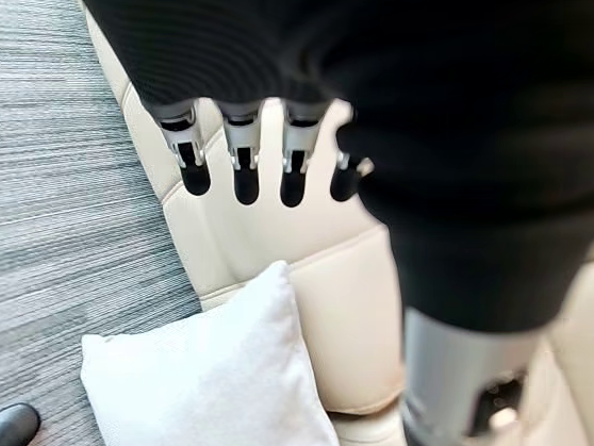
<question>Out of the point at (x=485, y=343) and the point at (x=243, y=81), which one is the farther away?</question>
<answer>the point at (x=243, y=81)</answer>
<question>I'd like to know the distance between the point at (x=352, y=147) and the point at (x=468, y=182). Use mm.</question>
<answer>approx. 29 mm</answer>
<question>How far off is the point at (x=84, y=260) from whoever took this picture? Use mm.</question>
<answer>approx. 601 mm</answer>
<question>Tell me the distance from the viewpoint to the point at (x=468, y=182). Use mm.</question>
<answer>approx. 62 mm</answer>
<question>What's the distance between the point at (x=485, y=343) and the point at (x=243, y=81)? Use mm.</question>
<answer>approx. 94 mm</answer>
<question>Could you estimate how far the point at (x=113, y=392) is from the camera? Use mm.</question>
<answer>approx. 465 mm</answer>
